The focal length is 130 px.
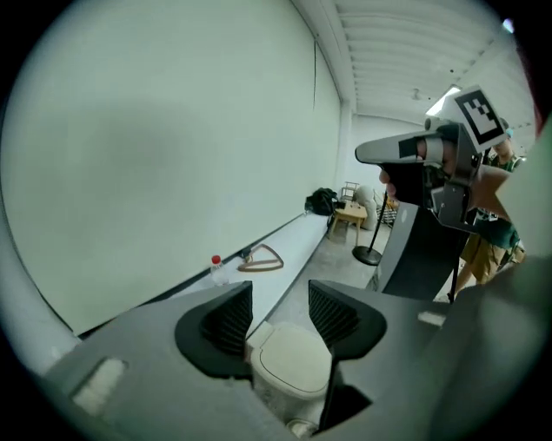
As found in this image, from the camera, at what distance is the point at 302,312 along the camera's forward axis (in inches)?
33.09

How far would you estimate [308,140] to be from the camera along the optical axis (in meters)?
1.078

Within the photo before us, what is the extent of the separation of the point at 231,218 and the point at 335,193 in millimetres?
1474

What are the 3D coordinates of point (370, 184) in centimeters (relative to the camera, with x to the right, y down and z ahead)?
(233.7, -89.2, 277.2)

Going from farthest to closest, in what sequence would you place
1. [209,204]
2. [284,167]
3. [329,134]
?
[329,134]
[284,167]
[209,204]

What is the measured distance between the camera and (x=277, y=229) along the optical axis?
1200 millimetres

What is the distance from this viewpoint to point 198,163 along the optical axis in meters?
0.389

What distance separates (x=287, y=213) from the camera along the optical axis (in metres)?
1.061

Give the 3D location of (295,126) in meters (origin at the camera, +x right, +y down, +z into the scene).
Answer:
(0.139, -0.690, 0.833)

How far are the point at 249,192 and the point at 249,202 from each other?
0.178 ft

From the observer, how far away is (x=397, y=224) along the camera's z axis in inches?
26.88

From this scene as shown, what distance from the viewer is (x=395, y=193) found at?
5.96 inches

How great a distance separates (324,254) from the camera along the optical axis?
4.947 ft

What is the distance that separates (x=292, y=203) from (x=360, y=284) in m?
1.010

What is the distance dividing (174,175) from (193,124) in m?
0.178

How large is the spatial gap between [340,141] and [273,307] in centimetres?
301.6

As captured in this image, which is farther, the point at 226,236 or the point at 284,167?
the point at 284,167

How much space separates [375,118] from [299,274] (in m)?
3.962

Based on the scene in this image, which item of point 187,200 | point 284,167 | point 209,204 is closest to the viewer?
point 187,200

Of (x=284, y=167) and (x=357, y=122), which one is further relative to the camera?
(x=357, y=122)

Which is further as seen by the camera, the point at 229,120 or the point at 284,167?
the point at 284,167

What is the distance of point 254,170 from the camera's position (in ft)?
2.060

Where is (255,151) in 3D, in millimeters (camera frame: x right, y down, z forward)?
(-102, -338, 594)
